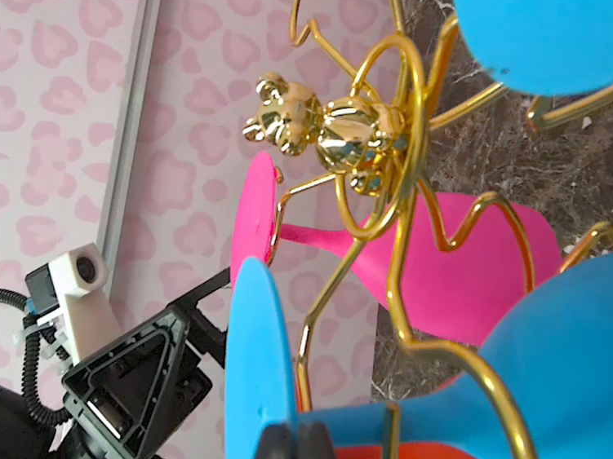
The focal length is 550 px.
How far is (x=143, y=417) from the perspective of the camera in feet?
1.095

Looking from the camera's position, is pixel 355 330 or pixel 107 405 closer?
pixel 107 405

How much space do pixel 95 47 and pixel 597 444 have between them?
783 millimetres

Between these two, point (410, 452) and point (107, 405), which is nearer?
point (410, 452)

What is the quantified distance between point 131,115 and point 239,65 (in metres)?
0.185

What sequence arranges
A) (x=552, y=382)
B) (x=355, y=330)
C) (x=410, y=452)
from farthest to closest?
(x=355, y=330)
(x=410, y=452)
(x=552, y=382)

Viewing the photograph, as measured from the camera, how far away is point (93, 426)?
0.336 meters

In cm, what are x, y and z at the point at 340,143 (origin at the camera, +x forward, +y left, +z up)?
(18.3, -1.1, 2.8)

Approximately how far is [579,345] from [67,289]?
34.4cm

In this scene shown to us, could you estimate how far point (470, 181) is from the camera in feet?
2.076

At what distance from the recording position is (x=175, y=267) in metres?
0.803

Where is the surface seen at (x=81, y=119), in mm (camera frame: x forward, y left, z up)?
(755, 321, 148)

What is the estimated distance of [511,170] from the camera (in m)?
0.569

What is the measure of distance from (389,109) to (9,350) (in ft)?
2.372

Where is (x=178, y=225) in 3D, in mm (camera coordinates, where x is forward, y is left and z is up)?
(802, 188, 9)

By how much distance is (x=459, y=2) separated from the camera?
0.374ft

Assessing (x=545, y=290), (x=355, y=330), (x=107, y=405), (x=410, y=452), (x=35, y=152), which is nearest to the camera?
(x=545, y=290)

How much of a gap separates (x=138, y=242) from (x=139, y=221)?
0.028 meters

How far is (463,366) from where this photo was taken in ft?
0.383

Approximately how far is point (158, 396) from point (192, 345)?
116mm

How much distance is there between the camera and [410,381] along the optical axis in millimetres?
720

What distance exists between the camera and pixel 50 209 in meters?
0.748

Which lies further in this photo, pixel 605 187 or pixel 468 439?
pixel 605 187
